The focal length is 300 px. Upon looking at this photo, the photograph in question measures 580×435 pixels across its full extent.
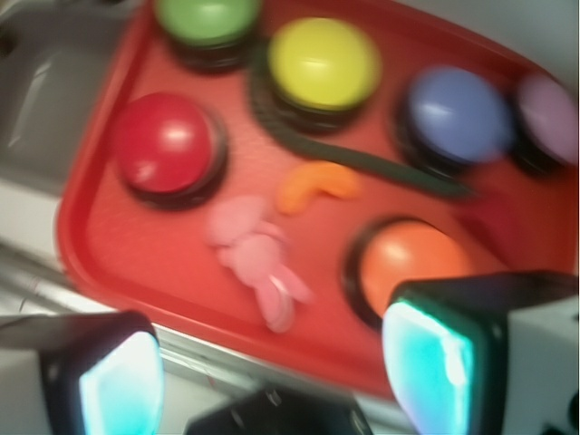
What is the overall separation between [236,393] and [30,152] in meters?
0.26

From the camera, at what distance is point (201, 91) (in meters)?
0.23

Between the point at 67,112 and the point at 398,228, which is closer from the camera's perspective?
the point at 398,228

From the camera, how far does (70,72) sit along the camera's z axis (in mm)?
250

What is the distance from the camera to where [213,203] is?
0.22 metres

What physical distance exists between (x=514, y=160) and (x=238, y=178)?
0.749ft

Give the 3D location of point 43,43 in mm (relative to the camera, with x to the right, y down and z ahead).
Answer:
(-217, -166, 252)

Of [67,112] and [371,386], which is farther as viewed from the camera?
[67,112]

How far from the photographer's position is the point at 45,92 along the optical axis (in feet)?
0.82

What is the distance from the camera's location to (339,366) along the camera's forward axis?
0.666ft

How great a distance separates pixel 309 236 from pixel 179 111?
12.4cm

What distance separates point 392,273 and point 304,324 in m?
0.07

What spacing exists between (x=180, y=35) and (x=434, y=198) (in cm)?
22.7

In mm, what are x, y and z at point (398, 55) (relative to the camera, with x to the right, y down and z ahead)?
(104, -140, 244)

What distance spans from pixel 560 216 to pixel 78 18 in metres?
0.46

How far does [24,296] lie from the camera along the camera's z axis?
8.21 inches

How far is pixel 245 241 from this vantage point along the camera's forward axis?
19.1 centimetres

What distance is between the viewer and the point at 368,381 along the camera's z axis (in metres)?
0.20

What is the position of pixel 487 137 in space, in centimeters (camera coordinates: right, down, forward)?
(15.3, -6.1, 20.6)

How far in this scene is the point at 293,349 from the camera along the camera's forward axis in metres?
0.20
